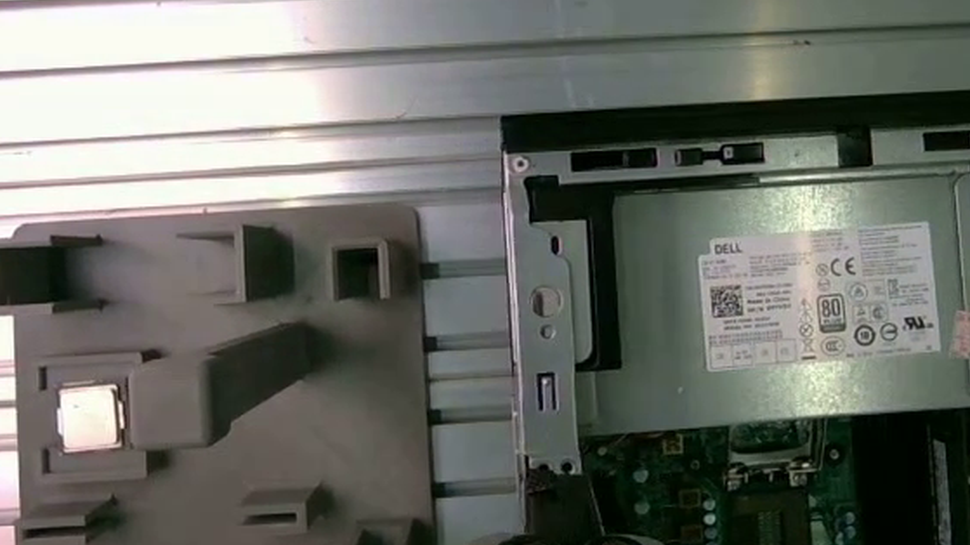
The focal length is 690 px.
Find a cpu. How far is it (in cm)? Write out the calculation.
Location: (89, 419)
Edges: (91, 384), (91, 450)
Size in the image = 450 - 384 = 66 px
Actual size ≈ 3.4 cm
Depth = focal length * actual size / size in the image = 690 * 3.4 / 66 = 35.5 cm
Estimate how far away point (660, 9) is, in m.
0.39
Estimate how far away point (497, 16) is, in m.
0.38
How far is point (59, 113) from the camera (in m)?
0.38
